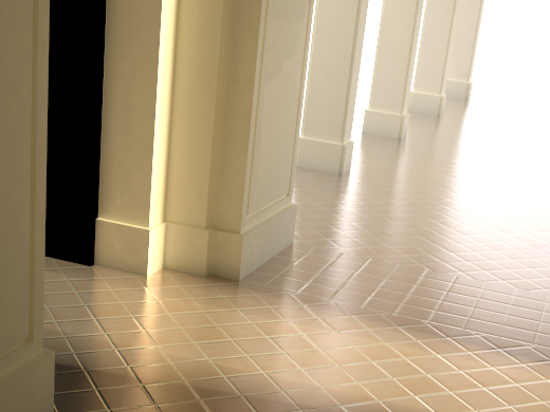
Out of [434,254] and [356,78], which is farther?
[356,78]

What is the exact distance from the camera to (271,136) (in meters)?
8.64

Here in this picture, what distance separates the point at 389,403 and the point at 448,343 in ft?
4.43

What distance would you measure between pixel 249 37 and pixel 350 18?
5234 mm

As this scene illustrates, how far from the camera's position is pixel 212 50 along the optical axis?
7.96 m

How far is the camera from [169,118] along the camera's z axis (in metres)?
8.20

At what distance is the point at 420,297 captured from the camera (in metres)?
8.45

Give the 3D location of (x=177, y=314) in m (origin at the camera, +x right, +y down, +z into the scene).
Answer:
(-0.79, 0.87, 7.42)

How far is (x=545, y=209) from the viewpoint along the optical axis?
1255 centimetres

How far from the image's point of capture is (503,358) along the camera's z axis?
23.6 feet

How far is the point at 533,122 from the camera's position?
69.5ft

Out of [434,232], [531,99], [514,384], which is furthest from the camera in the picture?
[531,99]

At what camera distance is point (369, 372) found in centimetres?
668

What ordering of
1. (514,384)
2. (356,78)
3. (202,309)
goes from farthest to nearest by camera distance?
(356,78) → (202,309) → (514,384)

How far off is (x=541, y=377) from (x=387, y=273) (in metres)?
2.43

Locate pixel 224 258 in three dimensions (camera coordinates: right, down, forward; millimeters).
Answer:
(-452, 477, 8365)

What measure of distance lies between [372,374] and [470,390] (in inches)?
27.9

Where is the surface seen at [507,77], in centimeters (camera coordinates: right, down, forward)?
(776, -426, 3133)

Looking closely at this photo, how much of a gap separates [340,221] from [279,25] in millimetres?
3103

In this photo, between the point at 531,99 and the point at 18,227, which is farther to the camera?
the point at 531,99

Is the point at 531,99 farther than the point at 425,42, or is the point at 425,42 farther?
the point at 531,99

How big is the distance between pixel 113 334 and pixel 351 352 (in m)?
1.80

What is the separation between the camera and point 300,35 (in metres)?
8.93
